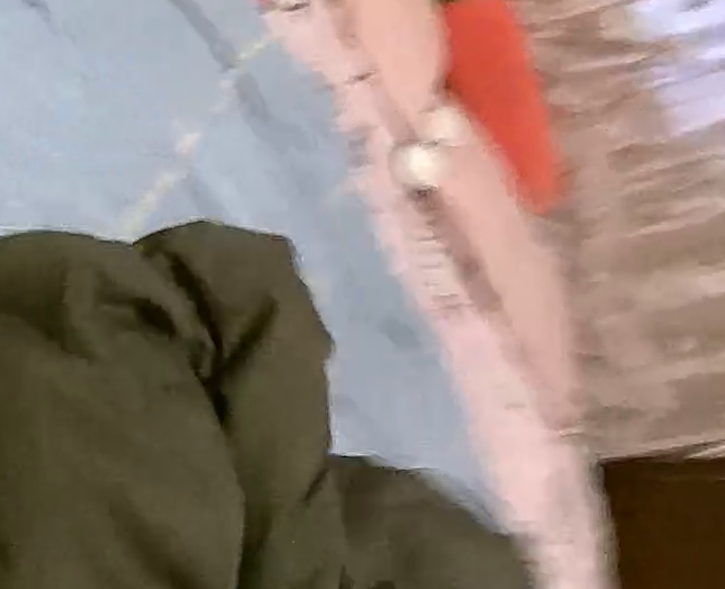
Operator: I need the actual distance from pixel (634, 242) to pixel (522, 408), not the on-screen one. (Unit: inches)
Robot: approximately 22.3 inches
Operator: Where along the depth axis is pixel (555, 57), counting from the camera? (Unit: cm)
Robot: approximately 127.8 centimeters
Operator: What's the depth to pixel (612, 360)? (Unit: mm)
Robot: approximately 1681 millimeters
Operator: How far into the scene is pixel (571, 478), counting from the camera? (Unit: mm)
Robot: approximately 1479 millimeters
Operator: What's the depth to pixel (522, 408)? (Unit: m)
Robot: approximately 1.179 meters
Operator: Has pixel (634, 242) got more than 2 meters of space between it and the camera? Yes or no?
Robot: no
